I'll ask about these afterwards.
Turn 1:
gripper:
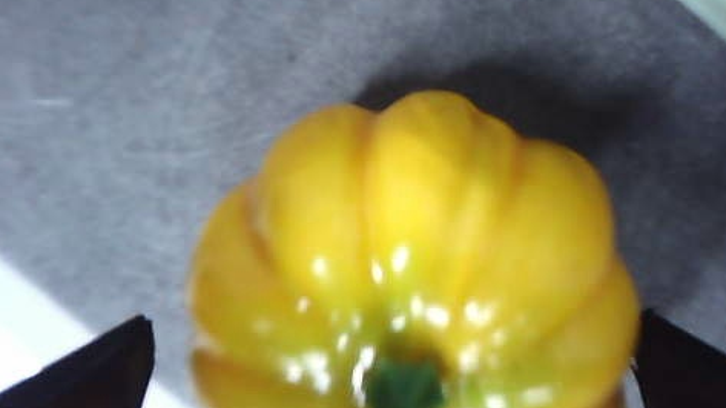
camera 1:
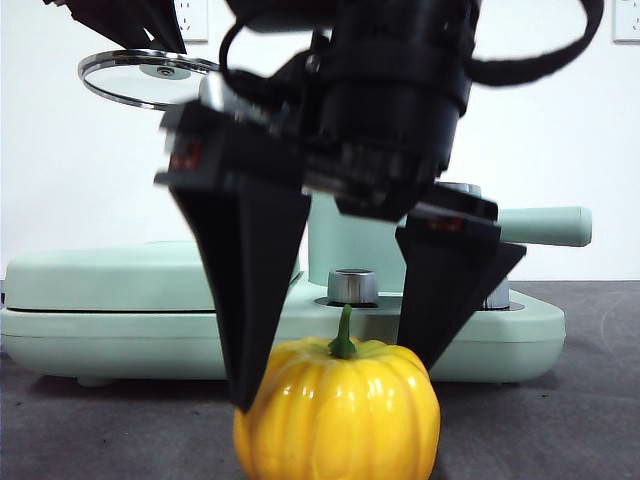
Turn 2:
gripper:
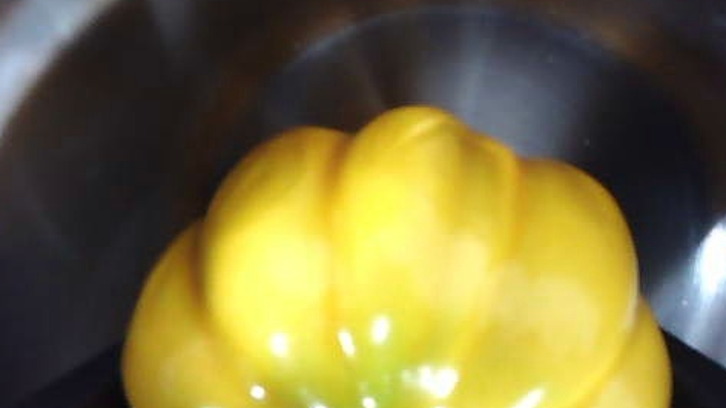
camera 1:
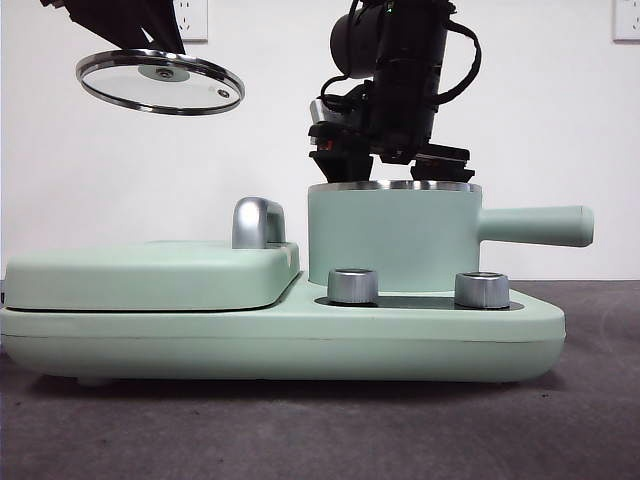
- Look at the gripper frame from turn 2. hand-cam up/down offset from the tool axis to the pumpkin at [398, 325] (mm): up by 30
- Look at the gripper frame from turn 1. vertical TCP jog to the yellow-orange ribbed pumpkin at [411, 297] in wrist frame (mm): up by 17
